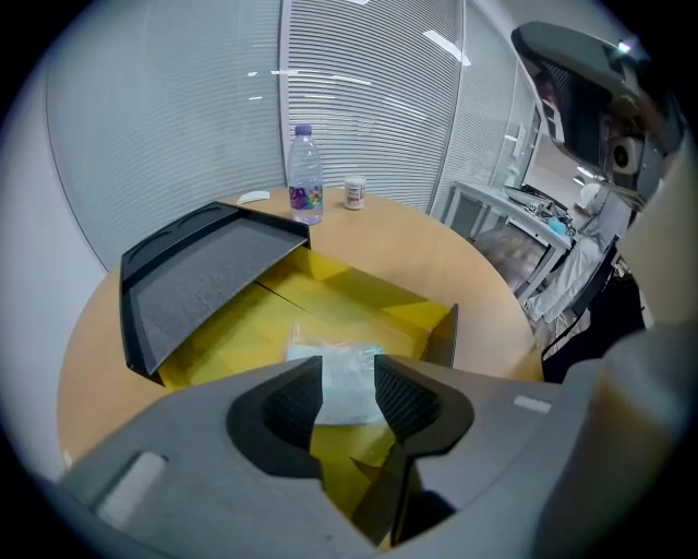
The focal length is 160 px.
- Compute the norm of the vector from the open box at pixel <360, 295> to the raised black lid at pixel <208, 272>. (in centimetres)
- 17.7cm
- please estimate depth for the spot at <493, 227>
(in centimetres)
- 175.1cm
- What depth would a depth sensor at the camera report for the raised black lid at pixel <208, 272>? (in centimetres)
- 14.7cm
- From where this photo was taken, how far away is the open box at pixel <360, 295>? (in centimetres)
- 20.0cm
